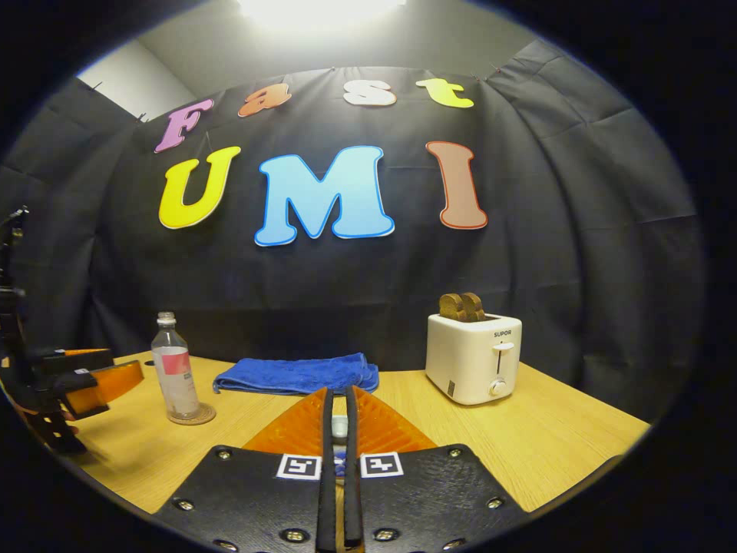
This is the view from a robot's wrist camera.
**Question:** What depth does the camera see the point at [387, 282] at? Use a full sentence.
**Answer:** The camera is separated from the point at [387, 282] by 57.9 cm.

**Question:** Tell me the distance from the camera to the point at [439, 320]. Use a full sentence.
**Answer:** From where the picture was taken, the point at [439, 320] is about 46.4 cm away.

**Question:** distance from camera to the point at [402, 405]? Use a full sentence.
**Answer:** Measured from the camera, the point at [402, 405] is 38.2 cm away.

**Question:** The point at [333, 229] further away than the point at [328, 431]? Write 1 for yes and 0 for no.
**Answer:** 1

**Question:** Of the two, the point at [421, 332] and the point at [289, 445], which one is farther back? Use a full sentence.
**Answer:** Of the point at [421, 332] and the point at [289, 445], the one with the larger depth is the point at [421, 332].

